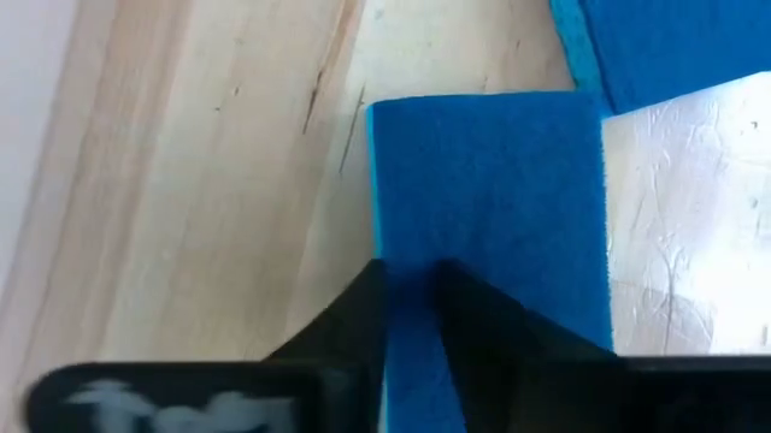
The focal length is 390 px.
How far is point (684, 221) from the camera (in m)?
0.12
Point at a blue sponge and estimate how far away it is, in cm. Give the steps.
Pixel: (488, 178)
Opposite edges: (390, 267), (605, 255)
Span in the image = √((605 − 390)² + (267 − 255)²) = 215 px
Actual span ≈ 5.5 cm
Depth = focal length × actual span ÷ span in the image = 390 × 5.5 ÷ 215 = 10.0 cm
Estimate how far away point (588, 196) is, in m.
0.10
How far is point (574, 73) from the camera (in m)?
0.11
